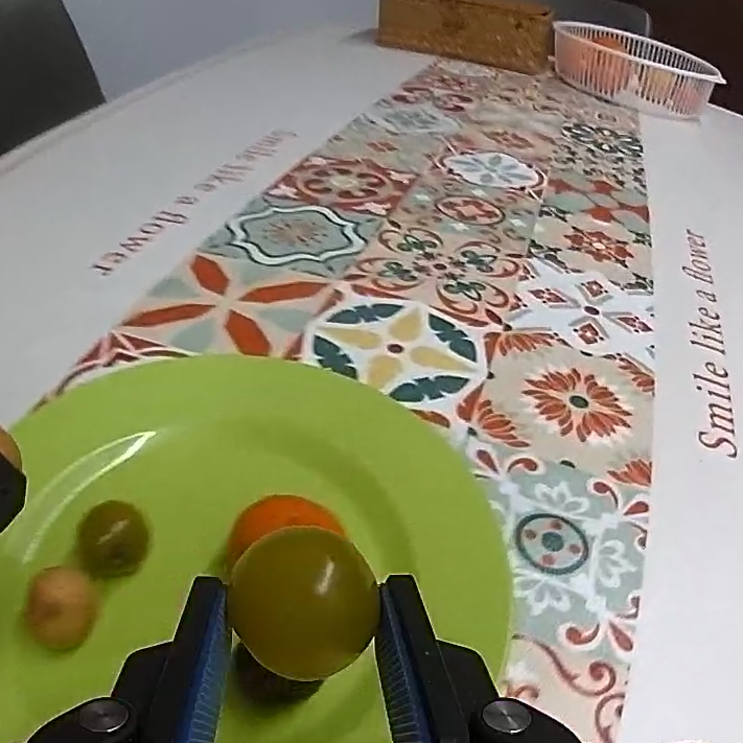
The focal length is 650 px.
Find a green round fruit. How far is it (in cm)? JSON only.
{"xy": [302, 590], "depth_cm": 10.4}
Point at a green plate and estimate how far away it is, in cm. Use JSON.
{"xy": [191, 440], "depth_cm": 27.4}
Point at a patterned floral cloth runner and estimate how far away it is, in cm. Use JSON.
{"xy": [459, 256], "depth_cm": 40.0}
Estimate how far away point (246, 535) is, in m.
0.210
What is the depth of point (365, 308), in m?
0.358
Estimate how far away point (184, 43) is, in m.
1.384
